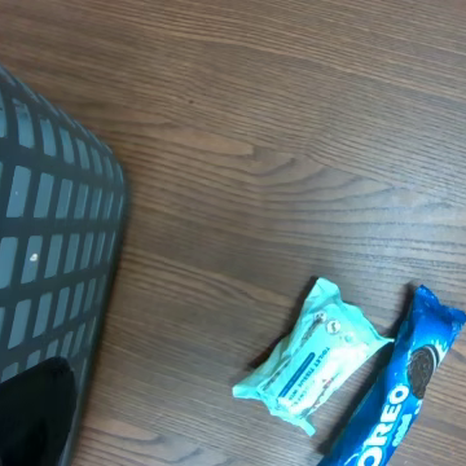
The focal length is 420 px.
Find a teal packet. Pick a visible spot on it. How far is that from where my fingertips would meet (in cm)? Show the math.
Where the fingertips would meet: at (286, 383), depth ≈ 9.5 cm
Teal packet: at (333, 341), depth ≈ 35.7 cm
Forward = object depth − fingertip depth = 35.7 − 9.5 = 26.2 cm
Right of the fingertips ≈ 3.7 cm
Down from the fingertips ≈ 5.7 cm
Straight-line distance = √(forward² + right² + down²) = √(26.2² + 3.7² + 5.7²) = 27.1 cm
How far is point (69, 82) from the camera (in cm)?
39.6
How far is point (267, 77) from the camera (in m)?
0.39
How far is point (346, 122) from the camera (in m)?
0.39
